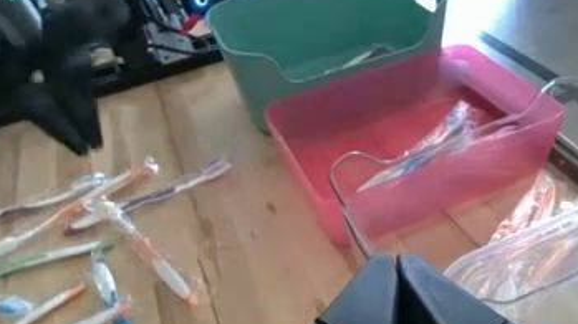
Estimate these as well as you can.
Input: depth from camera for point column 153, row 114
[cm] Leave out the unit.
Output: 75.3
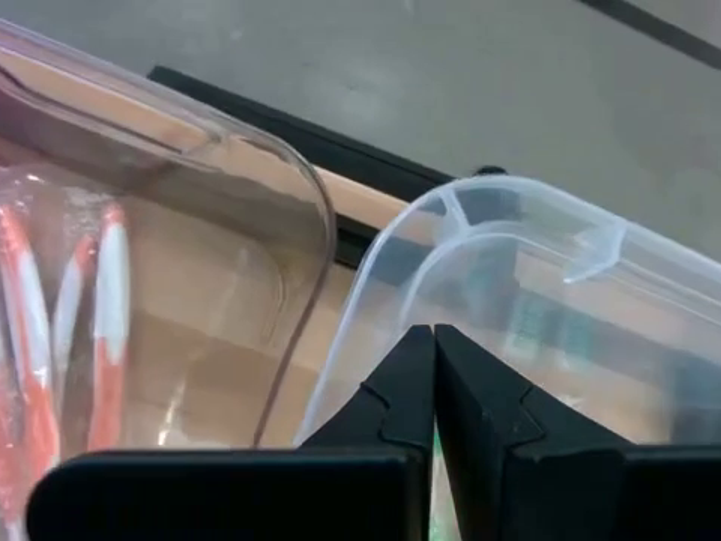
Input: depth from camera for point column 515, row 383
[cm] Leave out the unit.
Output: 7.5
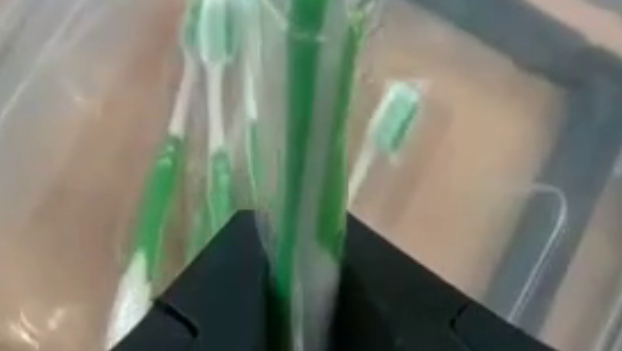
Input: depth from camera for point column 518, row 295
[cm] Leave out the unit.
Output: 34.0
